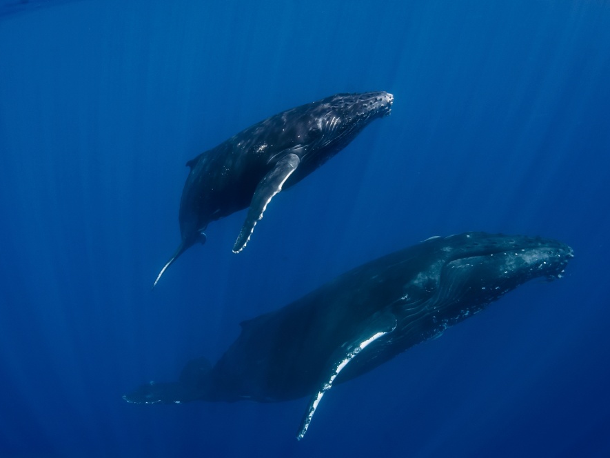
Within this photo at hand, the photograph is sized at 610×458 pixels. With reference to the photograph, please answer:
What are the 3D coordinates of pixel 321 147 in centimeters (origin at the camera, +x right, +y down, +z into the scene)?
(31, -151, 792)

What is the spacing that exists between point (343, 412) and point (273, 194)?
12.3 metres

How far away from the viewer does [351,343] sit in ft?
21.8

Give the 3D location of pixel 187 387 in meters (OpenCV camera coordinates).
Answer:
(-3.23, 4.37, 11.78)

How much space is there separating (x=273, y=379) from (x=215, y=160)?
15.3 ft

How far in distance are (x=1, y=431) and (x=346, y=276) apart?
61.6ft

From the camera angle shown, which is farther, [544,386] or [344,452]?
[544,386]

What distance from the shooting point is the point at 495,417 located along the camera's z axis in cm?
1811

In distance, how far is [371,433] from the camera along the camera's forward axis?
1642cm

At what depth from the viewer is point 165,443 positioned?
50.6 feet

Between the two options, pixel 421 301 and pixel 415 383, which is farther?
pixel 415 383

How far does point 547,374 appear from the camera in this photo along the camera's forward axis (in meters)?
19.3

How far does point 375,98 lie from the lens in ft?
25.9

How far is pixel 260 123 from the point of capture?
8.40m

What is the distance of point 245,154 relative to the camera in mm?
8137

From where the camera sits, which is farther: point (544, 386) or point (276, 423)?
point (544, 386)

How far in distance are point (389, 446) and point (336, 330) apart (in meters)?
11.7

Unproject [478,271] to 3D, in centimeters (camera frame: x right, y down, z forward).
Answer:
(277, 68, 682)

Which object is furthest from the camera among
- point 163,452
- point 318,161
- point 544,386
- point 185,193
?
point 544,386

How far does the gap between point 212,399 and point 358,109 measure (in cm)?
804

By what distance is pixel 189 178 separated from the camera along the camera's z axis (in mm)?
9854

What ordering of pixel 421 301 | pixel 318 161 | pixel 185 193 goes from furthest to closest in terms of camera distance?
pixel 185 193
pixel 318 161
pixel 421 301

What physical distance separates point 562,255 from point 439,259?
204 cm
